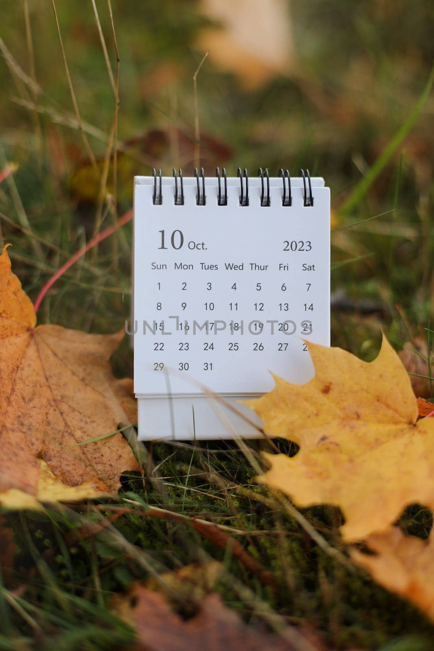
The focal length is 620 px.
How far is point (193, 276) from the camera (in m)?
0.23
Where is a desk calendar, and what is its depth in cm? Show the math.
Position in the image: (225, 295)
Edges: (185, 438), (261, 172)
Size in pixels = sqrt((261 - 185)**2 + (438 - 172)**2) = 277 px
Actual size ~ 10.2 cm
Distance from the camera = focal length * actual size / size in pixels = 620 * 10.2 / 277 = 22.8 cm
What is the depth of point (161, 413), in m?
0.23
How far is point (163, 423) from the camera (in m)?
0.23
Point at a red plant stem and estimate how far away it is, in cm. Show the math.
Position in the image: (81, 254)
Edges: (35, 301), (131, 208)
Size in pixels = sqrt((131 - 35)**2 + (301 - 208)**2) = 134 px
Actual size ~ 5.9 cm
Distance from the camera = focal length * actual size / size in pixels = 620 * 5.9 / 134 = 27.3 cm
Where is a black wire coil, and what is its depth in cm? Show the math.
Position in the image: (242, 188)
Edges: (153, 187), (311, 188)
Size in pixels = sqrt((311 - 153)**2 + (188 - 187)**2) = 158 px
Actual size ~ 5.8 cm
Distance from the camera = focal length * actual size / size in pixels = 620 * 5.8 / 158 = 22.8 cm
